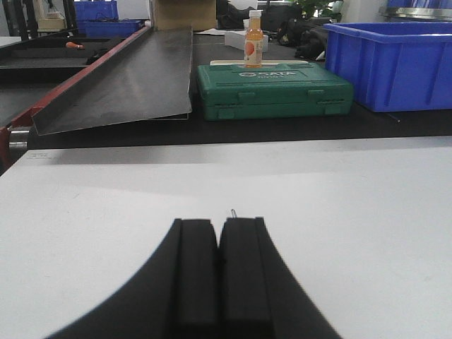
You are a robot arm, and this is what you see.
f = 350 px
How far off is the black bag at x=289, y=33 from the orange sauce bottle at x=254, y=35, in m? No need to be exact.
0.84

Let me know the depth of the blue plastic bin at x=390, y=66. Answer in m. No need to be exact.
0.77

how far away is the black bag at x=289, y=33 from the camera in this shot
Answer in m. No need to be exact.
1.93

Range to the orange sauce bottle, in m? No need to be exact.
1.18

